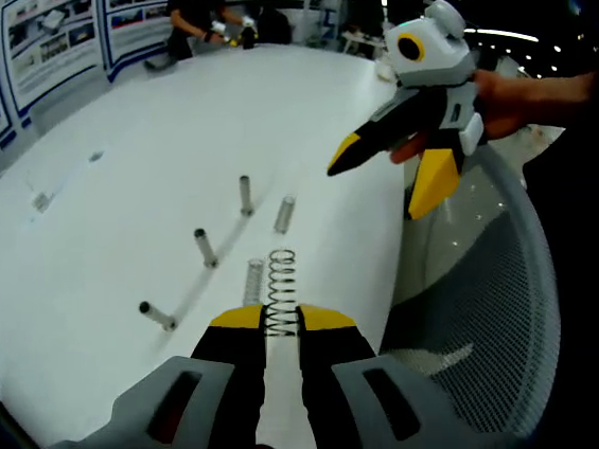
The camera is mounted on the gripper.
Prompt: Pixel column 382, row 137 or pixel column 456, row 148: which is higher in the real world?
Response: It's pixel column 456, row 148.

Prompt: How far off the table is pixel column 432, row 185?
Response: It's 6.1 inches up.

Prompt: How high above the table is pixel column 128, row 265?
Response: Its height is 0.0 inches.

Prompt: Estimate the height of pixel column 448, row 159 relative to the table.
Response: Its height is 6.6 inches.

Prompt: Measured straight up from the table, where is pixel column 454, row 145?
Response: It's 6.9 inches up.

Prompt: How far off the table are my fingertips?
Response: The drop is 4.0 inches.

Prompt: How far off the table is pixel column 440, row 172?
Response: Its height is 6.4 inches.

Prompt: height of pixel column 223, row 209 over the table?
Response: It's 0.0 inches up.

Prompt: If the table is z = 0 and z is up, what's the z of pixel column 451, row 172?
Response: Its height is 6.4 inches.

